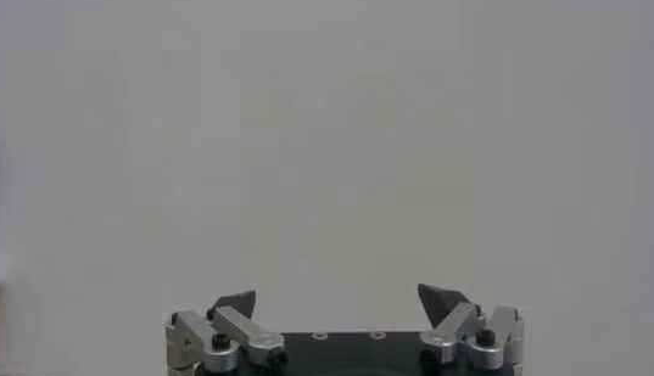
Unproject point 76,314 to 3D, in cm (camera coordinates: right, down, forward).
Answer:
(-45.8, 23.1, 71.9)

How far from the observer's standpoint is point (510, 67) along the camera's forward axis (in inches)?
21.21

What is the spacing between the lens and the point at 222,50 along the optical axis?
2.508ft

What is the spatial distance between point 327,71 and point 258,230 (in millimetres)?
276

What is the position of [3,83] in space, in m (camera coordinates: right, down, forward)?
(-0.809, -0.261, 0.998)

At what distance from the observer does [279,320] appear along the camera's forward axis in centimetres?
56.7

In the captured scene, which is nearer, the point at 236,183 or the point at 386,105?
the point at 386,105

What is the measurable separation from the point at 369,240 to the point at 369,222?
0.082 feet

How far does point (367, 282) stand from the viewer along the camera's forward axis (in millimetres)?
534

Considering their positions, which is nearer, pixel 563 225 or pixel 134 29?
pixel 563 225

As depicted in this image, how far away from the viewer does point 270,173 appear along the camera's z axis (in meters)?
0.652

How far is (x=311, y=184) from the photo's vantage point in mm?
608

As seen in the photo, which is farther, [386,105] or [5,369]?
[5,369]

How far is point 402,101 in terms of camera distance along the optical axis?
1.909 ft

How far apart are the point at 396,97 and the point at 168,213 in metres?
0.439

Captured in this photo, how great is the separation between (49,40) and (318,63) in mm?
738

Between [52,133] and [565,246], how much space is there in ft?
3.358

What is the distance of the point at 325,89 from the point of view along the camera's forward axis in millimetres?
643

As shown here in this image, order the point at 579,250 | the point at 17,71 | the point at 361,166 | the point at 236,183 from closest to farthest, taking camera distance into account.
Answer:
the point at 579,250, the point at 361,166, the point at 236,183, the point at 17,71

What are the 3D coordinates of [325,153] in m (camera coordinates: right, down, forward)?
(-0.002, -0.051, 0.611)

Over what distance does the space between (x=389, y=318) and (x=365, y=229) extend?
120 mm

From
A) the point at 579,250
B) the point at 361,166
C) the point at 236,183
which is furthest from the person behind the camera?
the point at 236,183

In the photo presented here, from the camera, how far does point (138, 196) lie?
0.756m
